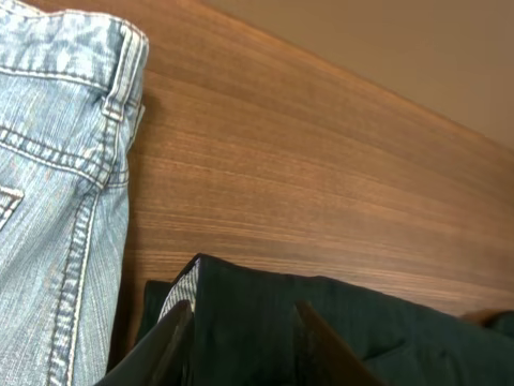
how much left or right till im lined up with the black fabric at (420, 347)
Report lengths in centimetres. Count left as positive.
-13.8
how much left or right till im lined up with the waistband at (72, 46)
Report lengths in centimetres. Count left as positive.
+8.6
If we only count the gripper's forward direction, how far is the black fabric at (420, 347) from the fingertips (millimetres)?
120
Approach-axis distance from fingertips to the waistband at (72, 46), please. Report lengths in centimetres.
11.5
